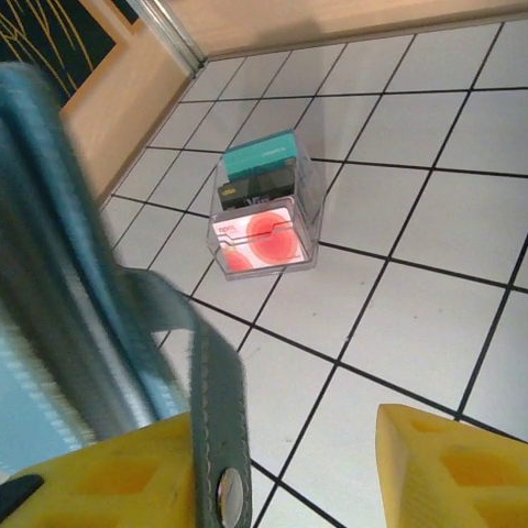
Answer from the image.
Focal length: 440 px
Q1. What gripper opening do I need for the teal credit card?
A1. 33 mm

